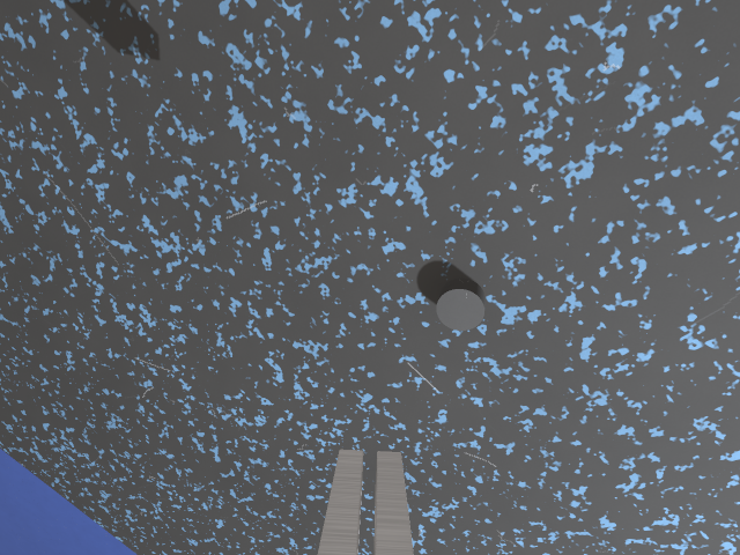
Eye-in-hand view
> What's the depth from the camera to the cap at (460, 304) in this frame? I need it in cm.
around 20.1 centimeters
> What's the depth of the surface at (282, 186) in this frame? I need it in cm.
around 21.1 centimeters
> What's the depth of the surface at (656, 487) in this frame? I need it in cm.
around 23.1 centimeters
